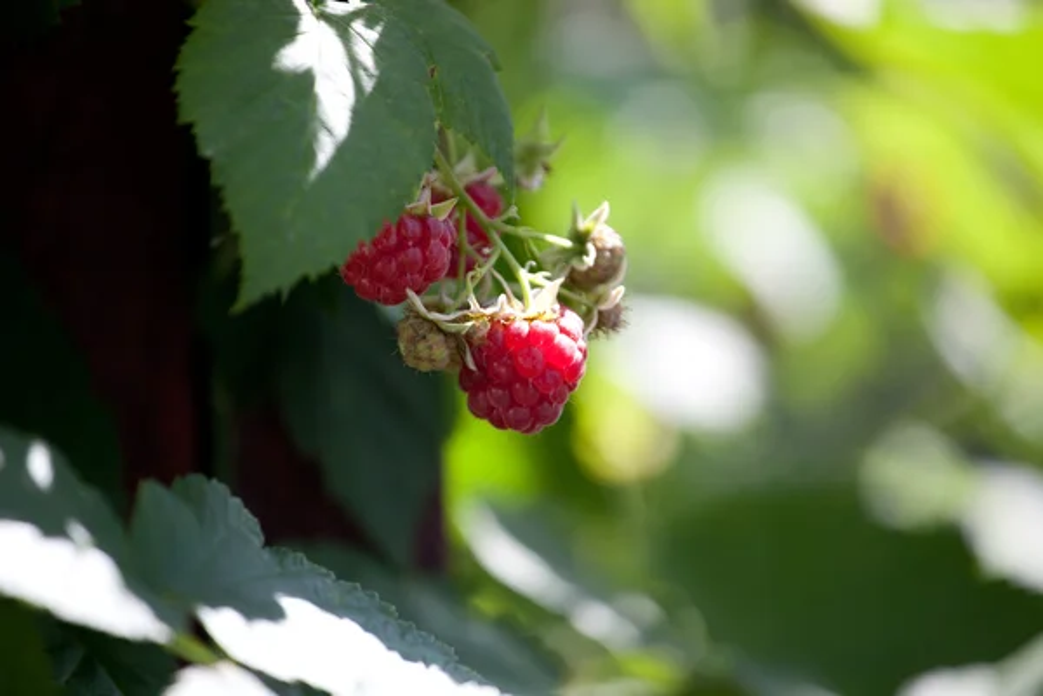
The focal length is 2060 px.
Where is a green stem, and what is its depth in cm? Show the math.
Position in the image: (485, 225)
Endpoints: (435, 150), (531, 305)
Span in pixels = √((531 - 435)² + (305 - 150)²) = 182 px
Actual span ≈ 2.6 cm
Depth = focal length × actual span / span in pixels = 2060 × 2.6 / 182 = 29.4 cm
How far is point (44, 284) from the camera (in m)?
0.347
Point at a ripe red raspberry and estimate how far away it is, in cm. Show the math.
Position in the image: (525, 371)
Endpoints: (473, 413), (581, 324)
Span in pixels = √((581 - 473)² + (413 - 324)²) = 140 px
Actual span ≈ 2.0 cm
Depth = focal length × actual span / span in pixels = 2060 × 2.0 / 140 = 29.4 cm
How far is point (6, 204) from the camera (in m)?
0.341
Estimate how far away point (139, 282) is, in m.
0.359
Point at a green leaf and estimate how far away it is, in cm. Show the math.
Position in the image: (365, 416)
Endpoints: (313, 308), (411, 555)
Span in pixels = √((411 - 313)² + (555 - 308)²) = 266 px
Actual span ≈ 5.1 cm
Depth = focal length × actual span / span in pixels = 2060 × 5.1 / 266 = 39.5 cm
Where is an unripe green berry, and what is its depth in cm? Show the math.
Position in the image: (426, 345)
Endpoints: (398, 322), (458, 368)
Span in pixels = √((458 - 398)² + (368 - 322)²) = 76 px
Actual span ≈ 1.0 cm
Depth = focal length × actual span / span in pixels = 2060 × 1.0 / 76 = 27.1 cm
